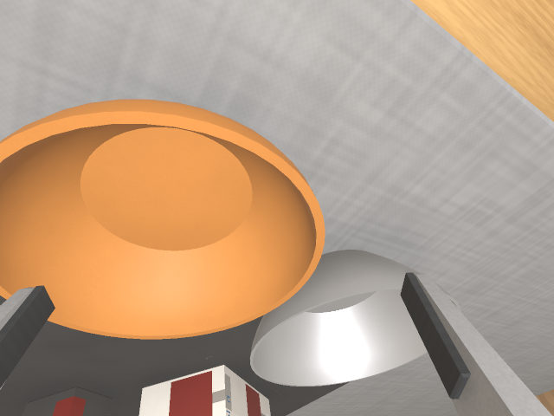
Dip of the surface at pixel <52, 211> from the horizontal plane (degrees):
46°
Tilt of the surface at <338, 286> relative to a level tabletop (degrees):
71°
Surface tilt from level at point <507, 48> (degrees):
0°
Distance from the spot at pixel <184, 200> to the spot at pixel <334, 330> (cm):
15.9 centimeters
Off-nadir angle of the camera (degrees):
45°
